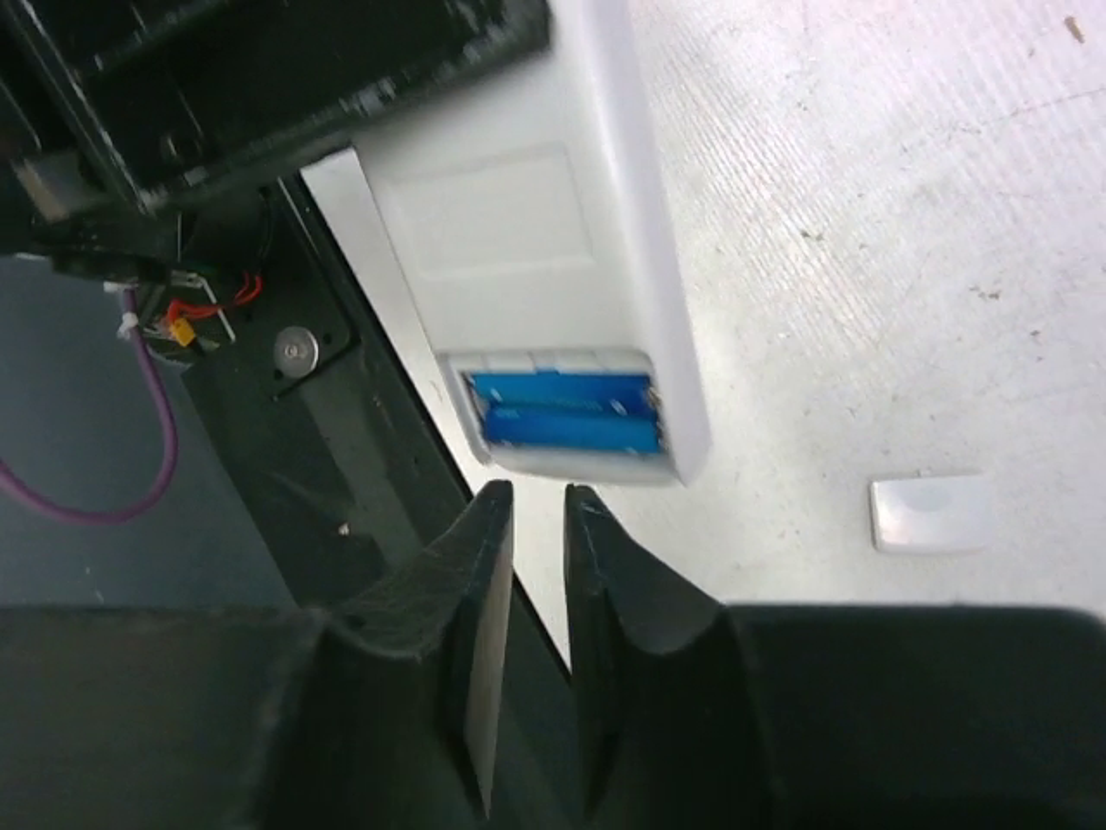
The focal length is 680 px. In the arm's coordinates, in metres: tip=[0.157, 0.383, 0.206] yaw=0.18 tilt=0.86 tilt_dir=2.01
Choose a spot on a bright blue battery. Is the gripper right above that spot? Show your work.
Bright blue battery: pixel (508, 424)
Going straight down, the gripper lands at: (658, 432)
Gap right in the image ≈ -0.003 m
Gap up in the image ≈ 0.017 m
Image right, in the arm's axes = (cos(yaw), sin(yaw)) = (cos(0.18), sin(0.18)) = (0.984, 0.179)
Image up, in the arm's axes = (-sin(yaw), cos(yaw)) = (-0.179, 0.984)
Move = gap right × image right + gap up × image up = -0.003 × (0.984, 0.179) + 0.017 × (-0.179, 0.984) = (-0.006, 0.016) m
New position = tip + move = (0.157, 0.383) + (-0.006, 0.016) = (0.151, 0.399) m
Distance to move = √((-0.006)² + 0.016²) = 0.017 m
Lined up (within 0.02 m)? 0.017 < 0.02, so yes
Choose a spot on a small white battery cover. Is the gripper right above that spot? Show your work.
Small white battery cover: pixel (942, 514)
Going straight down, the gripper lands at: (658, 432)
Gap right in the image ≈ 0.131 m
Gap up in the image ≈ -0.035 m
Image right, in the arm's axes = (cos(yaw), sin(yaw)) = (cos(0.18), sin(0.18)) = (0.984, 0.179)
Image up, in the arm's axes = (-sin(yaw), cos(yaw)) = (-0.179, 0.984)
Move = gap right × image right + gap up × image up = 0.131 × (0.984, 0.179) + (-0.035) × (-0.179, 0.984) = (0.135, -0.011) m
New position = tip + move = (0.157, 0.383) + (0.135, -0.011) = (0.292, 0.372) m
Distance to move = √(0.135² + (-0.011)²) = 0.135 m
Lined up (within 0.02 m)? 0.135 ≥ 0.02, so no
